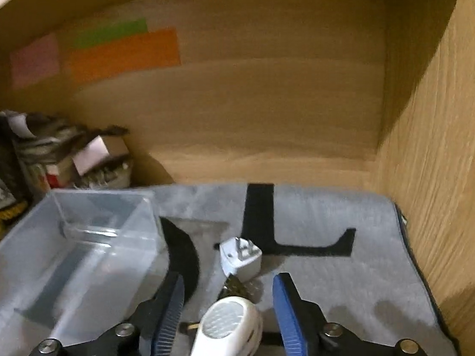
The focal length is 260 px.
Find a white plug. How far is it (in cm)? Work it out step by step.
Position in the image: (240, 262)
Opposite edges: (220, 258), (262, 261)
Size in pixels = √((262 − 220)² + (261 − 258)²) = 42 px
Real size ≈ 4.2 cm
Distance = focal length × real size / size in pixels = 260 × 4.2 / 42 = 26.0 cm
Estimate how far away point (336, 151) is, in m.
0.402
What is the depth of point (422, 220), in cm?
24.4
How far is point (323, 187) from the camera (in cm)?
37.4
